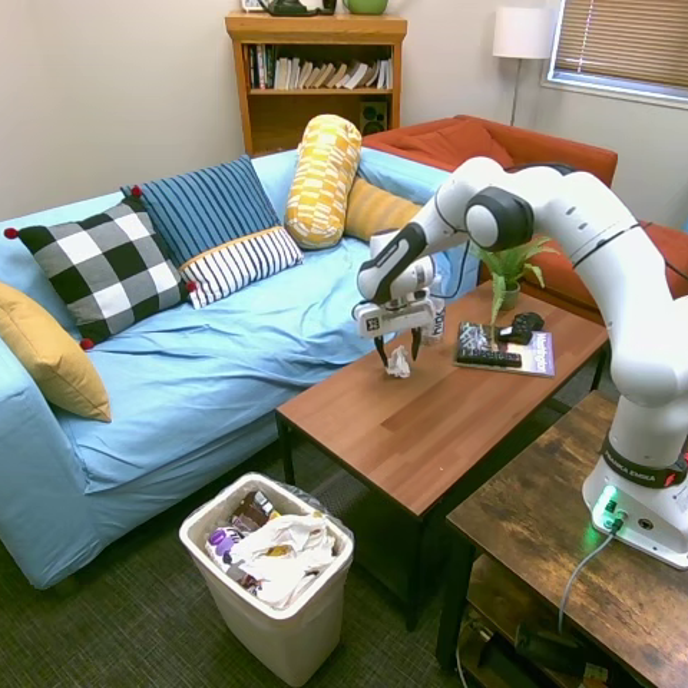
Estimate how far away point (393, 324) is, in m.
1.402
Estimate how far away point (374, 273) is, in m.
1.189
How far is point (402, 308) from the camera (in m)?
1.381
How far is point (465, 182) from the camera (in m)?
0.979
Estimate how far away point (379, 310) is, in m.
1.376
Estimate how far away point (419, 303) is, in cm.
138.8
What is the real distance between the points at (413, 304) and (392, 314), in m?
0.058
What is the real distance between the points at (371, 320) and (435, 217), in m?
0.394
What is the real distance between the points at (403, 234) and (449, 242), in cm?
9.1
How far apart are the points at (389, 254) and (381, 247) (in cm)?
15.9
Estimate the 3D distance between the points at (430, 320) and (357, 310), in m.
0.188
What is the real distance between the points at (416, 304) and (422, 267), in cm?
16.2
